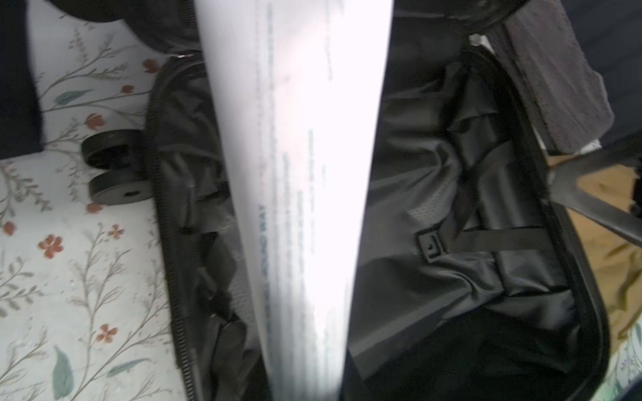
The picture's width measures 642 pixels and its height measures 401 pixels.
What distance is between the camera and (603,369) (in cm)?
29.0

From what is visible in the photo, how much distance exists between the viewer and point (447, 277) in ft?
1.112

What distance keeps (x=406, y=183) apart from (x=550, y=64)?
1.236 feet

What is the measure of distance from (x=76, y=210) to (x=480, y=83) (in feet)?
1.371

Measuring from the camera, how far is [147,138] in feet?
0.531

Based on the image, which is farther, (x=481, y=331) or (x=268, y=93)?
(x=481, y=331)

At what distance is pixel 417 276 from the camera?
13.09 inches

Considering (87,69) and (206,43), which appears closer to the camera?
(206,43)

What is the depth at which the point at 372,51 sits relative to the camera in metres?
0.065

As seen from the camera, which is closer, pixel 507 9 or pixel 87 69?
pixel 87 69

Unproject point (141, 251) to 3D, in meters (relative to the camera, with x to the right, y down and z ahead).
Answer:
(-0.157, 0.041, 0.250)

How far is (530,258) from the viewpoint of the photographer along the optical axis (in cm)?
33.4

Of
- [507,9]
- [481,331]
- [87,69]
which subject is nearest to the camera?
[87,69]

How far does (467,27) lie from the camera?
31.0cm

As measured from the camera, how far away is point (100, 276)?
0.772 feet

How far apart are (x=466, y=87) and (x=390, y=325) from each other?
257 mm

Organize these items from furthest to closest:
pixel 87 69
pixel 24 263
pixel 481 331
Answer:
pixel 481 331
pixel 87 69
pixel 24 263

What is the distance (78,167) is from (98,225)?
51 millimetres

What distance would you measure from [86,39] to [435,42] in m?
0.332

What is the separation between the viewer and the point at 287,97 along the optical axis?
0.197ft

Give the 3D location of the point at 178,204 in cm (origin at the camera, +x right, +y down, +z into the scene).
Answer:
(-9.1, 0.2, 18.3)

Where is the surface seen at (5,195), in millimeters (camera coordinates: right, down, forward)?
(-251, -4, 220)

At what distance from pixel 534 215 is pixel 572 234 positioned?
0.034 metres
